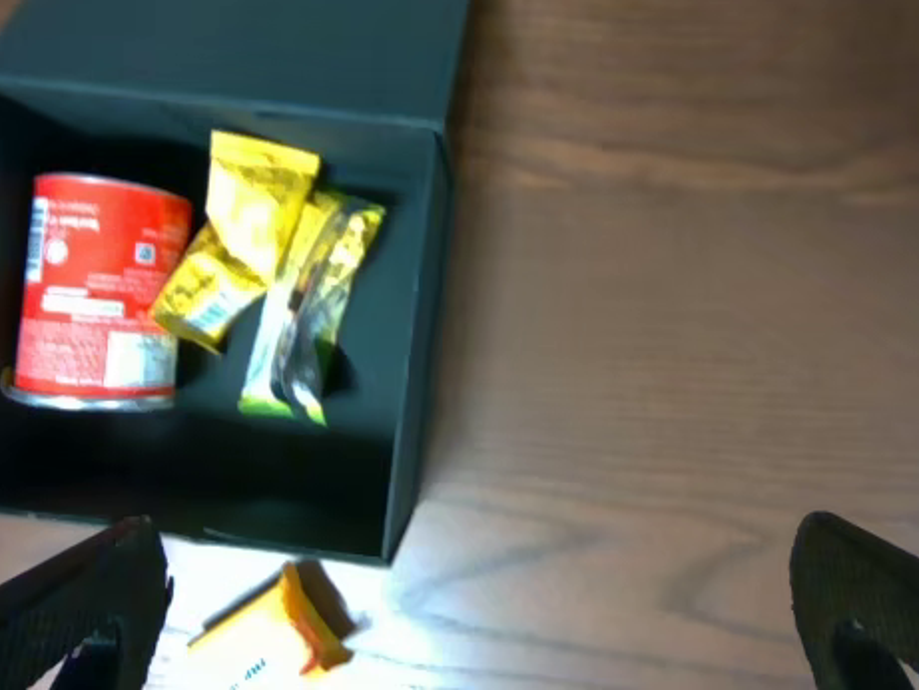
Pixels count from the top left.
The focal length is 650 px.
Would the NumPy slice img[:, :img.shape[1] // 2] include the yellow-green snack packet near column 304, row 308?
yes
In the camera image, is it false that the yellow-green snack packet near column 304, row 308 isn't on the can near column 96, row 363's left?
no
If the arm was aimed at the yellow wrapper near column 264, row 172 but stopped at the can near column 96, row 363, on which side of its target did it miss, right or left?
left
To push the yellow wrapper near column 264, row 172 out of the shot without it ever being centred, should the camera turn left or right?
right
